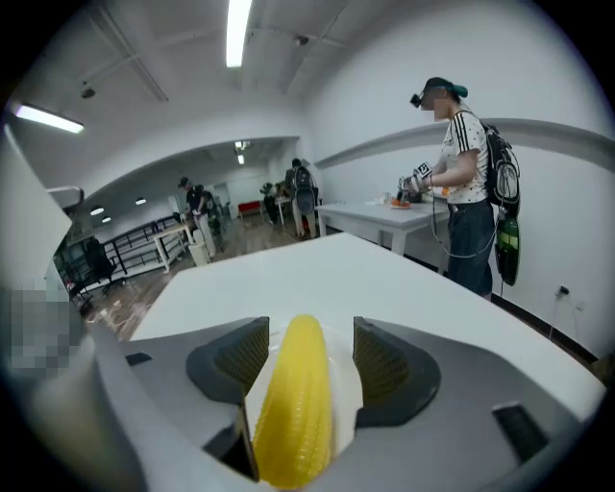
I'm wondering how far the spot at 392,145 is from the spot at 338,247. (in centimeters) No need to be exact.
173 centimeters
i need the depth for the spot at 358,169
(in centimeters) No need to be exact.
200 centimeters
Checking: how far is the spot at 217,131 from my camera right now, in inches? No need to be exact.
83 inches
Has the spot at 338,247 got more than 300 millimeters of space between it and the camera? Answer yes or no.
yes
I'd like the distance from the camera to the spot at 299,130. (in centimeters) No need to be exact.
270 centimeters
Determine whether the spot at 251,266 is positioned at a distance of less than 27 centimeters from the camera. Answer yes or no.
no
